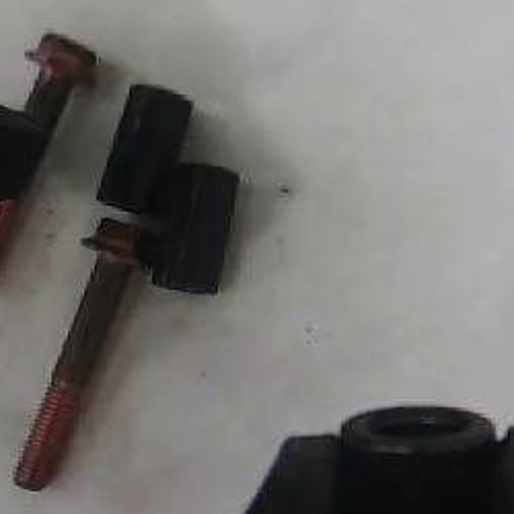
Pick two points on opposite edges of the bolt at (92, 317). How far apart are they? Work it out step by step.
Real size ~ 7.3 cm
Endpoints: (42, 487), (121, 223)
Size in pixels = sqrt((121 - 42)**2 + (487 - 223)**2) = 276 px
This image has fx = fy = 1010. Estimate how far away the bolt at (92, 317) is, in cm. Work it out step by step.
Distance = focal length * real size / size in pixels = 1010 * 7.3 / 276 = 26.7 cm
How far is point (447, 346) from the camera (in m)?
0.268
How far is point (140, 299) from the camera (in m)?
0.282
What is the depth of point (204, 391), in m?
0.274
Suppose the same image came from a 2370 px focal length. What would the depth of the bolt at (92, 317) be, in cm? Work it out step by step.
Distance = focal length * real size / size in pixels = 2370 * 7.3 / 276 = 62.7 cm
